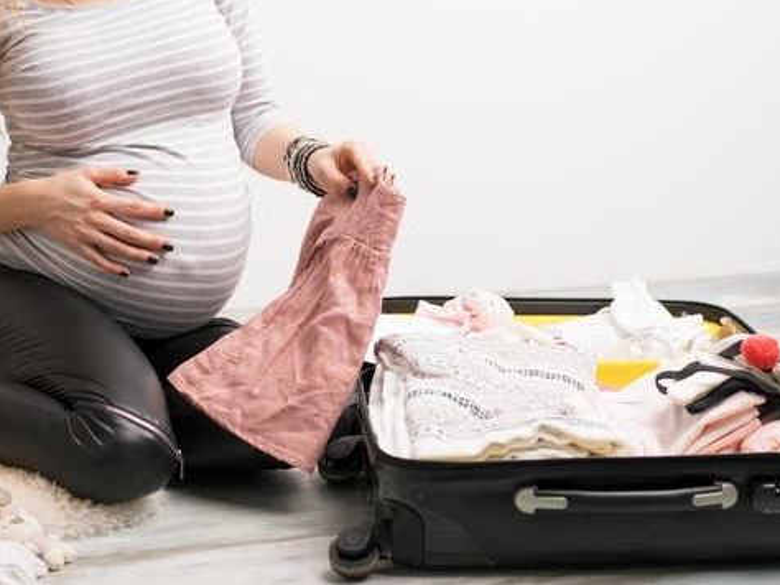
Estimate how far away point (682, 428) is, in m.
1.728
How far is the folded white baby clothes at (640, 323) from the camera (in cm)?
218.2
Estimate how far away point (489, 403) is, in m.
1.821
